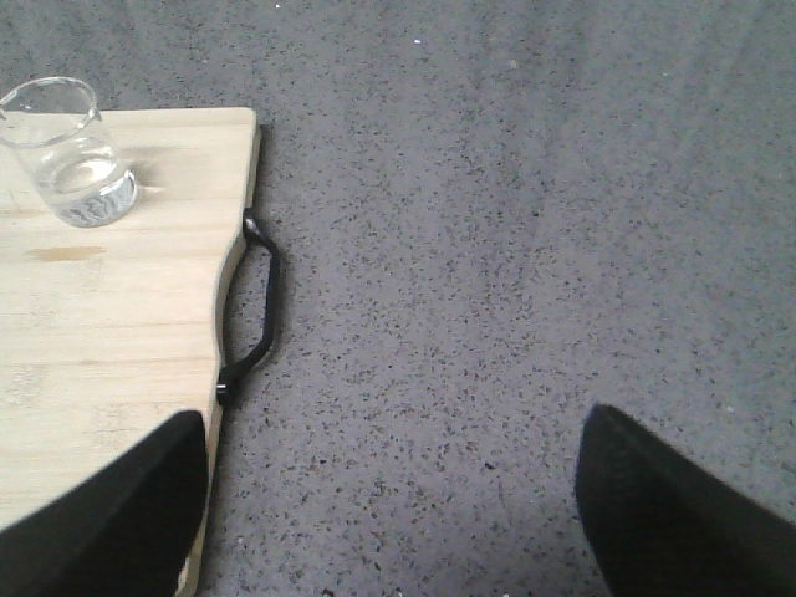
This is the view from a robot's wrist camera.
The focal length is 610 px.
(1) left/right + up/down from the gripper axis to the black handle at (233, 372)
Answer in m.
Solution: You'd move 0.076 m to the left and 0.065 m down.
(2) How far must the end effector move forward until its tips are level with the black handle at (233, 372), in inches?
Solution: Roughly 5.9 in ahead of the tips.
